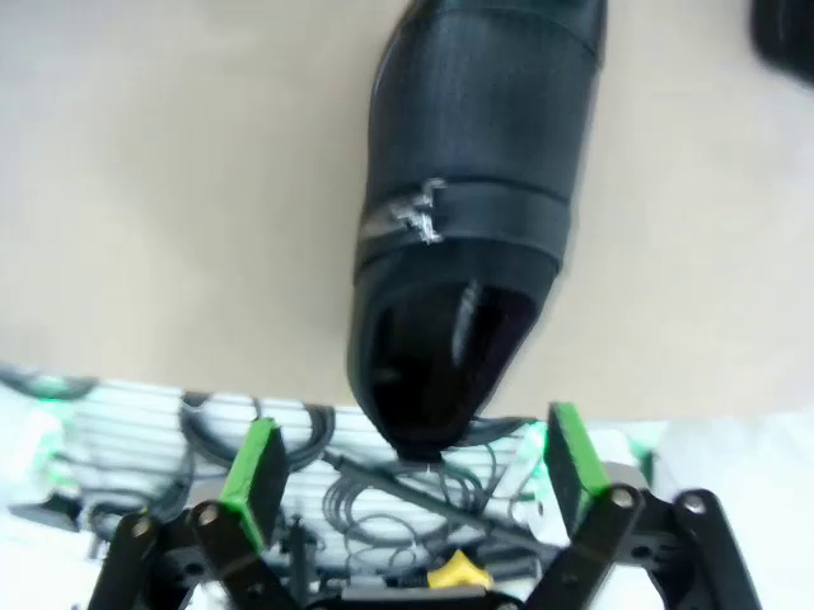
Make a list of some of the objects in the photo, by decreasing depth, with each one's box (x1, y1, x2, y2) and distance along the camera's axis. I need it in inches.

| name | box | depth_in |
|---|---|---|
| coiled black cable | [343, 513, 420, 577] | 27.6 |
| yellow plastic part | [427, 550, 492, 588] | 26.7 |
| coiled black cable | [323, 461, 485, 552] | 24.4 |
| coiled black cable | [83, 449, 196, 543] | 23.6 |
| black object | [86, 492, 151, 543] | 23.6 |
| coiled black cable | [457, 418, 535, 447] | 22.0 |
| black object | [8, 493, 83, 532] | 19.9 |
| coiled black cable | [179, 393, 336, 471] | 18.9 |
| black object | [0, 365, 98, 400] | 16.7 |
| black object | [347, 0, 607, 461] | 6.4 |

